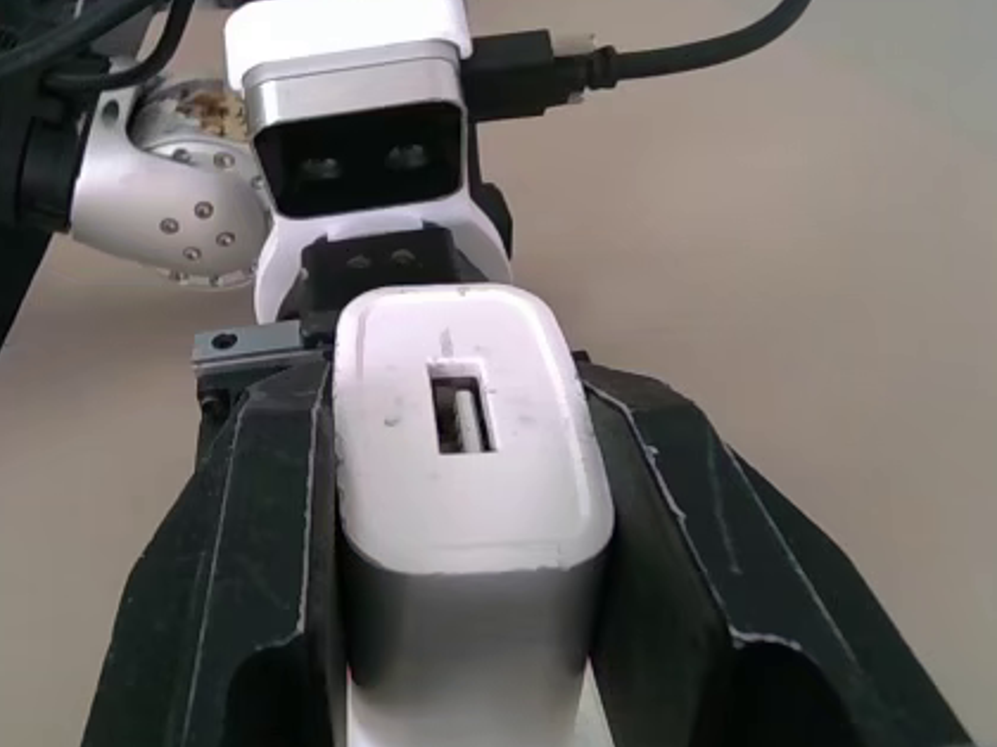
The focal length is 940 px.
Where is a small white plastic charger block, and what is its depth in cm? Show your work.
Position in the image: (354, 20)
Edge pixels: (226, 48), (463, 13)
Apparent size = sqrt((463 - 226)^2 + (48 - 13)^2) = 240 px
Real size: about 4.7 cm
Distance = focal length * real size / apparent size = 940 * 4.7 / 240 = 18.4 cm
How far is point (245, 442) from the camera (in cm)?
7.5
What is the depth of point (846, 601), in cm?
6.2
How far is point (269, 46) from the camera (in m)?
0.180
